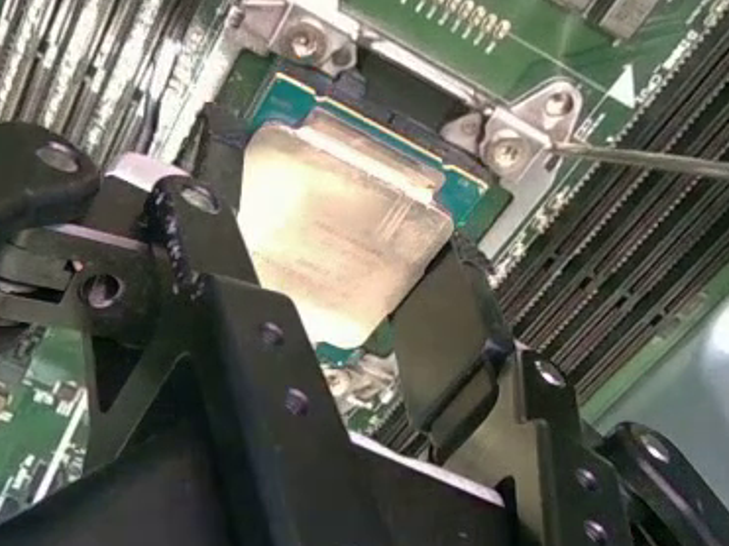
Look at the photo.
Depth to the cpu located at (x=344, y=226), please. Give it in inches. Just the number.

5.7

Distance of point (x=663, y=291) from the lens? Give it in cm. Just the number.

18.4

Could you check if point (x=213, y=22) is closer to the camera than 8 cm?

No

